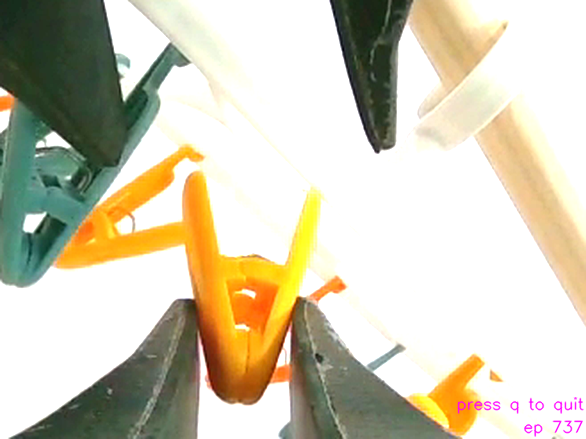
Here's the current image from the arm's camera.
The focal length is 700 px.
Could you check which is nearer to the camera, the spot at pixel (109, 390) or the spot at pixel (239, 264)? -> The spot at pixel (109, 390) is nearer the lens.
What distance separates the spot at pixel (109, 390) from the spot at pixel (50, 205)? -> Roughly 3.3 inches in a straight line.
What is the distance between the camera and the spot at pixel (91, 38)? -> Close to 5.7 inches.
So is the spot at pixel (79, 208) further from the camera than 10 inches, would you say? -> No
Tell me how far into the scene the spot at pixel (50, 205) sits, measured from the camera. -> The spot at pixel (50, 205) sits about 6.5 inches away.
